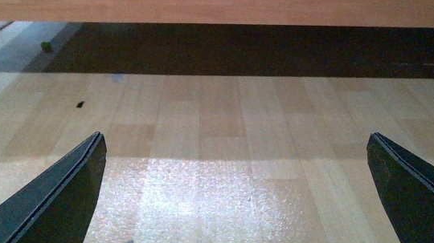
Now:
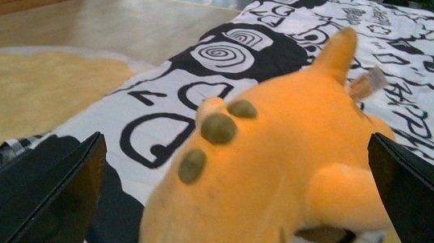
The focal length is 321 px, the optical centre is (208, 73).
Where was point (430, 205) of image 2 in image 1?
on the gripper
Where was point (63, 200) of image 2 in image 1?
on the gripper
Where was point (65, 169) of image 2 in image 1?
on the gripper
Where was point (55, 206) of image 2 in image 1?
on the gripper
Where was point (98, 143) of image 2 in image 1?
on the gripper
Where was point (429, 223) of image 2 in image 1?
on the gripper
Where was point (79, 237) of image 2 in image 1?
on the gripper
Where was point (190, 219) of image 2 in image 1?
out of view
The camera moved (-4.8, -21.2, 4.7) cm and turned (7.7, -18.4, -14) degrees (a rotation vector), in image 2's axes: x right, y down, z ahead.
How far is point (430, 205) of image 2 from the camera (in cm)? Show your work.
In image 1: it moves with the camera, so can't triangulate
Depth ~ 7.6 cm
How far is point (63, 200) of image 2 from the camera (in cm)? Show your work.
In image 1: it moves with the camera, so can't triangulate
Depth ~ 7.5 cm
